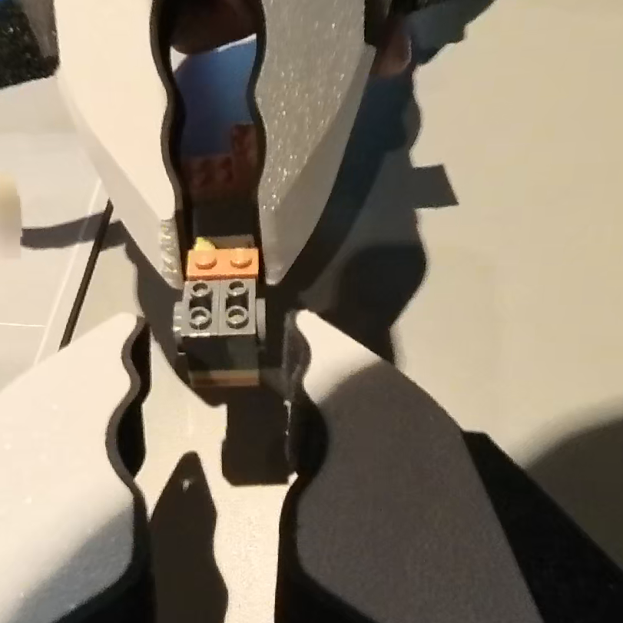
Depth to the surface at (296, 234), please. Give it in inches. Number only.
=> 5.9
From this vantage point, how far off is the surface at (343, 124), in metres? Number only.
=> 0.143
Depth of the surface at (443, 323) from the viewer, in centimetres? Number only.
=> 20.0
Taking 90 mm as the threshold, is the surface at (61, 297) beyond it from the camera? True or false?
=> true
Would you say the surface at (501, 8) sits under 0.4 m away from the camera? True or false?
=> true
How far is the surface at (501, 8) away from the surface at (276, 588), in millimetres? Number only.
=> 258
